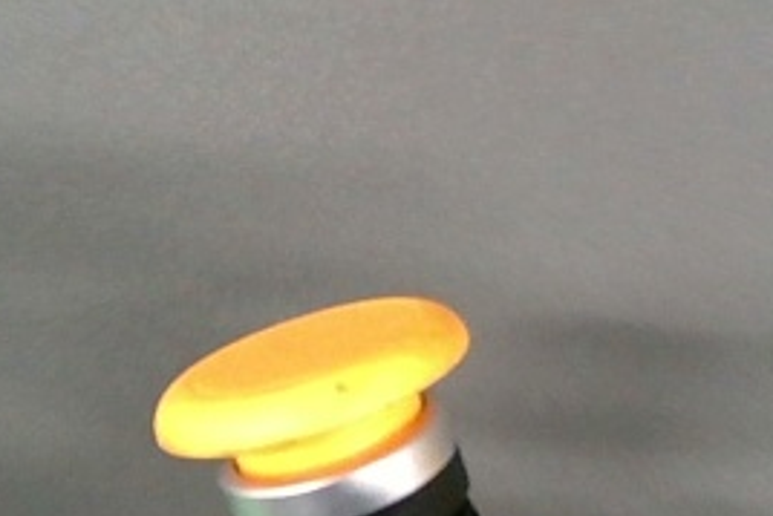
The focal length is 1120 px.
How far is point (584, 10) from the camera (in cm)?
19.8
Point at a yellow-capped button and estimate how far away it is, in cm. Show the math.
Pixel: (312, 393)
Endpoints: (160, 441), (464, 350)
Apparent size = √((464 − 160)² + (441 − 350)²) = 317 px
Physical size ≈ 3.9 cm
Depth = focal length × physical size / apparent size = 1120 × 3.9 / 317 = 13.8 cm
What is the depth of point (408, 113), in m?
0.203
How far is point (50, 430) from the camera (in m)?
0.220
